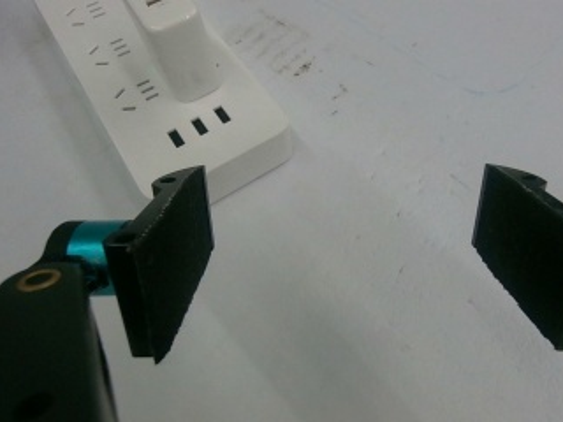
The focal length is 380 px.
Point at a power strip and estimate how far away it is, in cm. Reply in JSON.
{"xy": [187, 111], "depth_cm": 21.1}
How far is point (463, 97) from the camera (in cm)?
25.6
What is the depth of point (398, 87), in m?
0.26
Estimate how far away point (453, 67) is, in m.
0.27
